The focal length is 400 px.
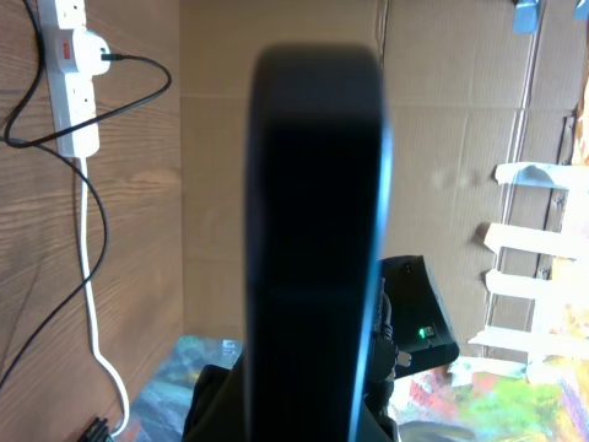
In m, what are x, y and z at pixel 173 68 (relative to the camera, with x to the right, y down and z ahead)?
(-0.263, -0.332, 0.854)

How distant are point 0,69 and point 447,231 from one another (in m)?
0.86

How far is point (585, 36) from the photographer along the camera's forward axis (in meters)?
0.83

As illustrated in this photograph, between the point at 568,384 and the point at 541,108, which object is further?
the point at 568,384

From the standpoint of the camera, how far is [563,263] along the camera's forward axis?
920mm

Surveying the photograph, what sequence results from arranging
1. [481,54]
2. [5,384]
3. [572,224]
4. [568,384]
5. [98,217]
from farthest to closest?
[568,384], [572,224], [481,54], [98,217], [5,384]

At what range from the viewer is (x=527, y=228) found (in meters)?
0.91

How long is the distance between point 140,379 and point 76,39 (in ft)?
2.04

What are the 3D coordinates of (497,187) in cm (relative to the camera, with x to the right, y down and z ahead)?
(44.7, -7.5, 89.5)

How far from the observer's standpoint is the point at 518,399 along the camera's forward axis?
100.1 cm

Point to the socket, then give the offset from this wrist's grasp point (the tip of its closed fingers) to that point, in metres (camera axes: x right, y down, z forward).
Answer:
(75, 74), offset (-0.265, -0.215, 0.382)

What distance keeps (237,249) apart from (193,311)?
210 mm

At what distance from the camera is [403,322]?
0.25 m

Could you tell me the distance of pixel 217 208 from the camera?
0.96 metres

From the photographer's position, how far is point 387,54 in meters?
0.86

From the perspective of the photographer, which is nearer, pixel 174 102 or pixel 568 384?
pixel 174 102

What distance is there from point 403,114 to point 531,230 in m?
0.39

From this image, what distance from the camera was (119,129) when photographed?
643 millimetres

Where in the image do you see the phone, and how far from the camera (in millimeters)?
(314,221), 46 millimeters
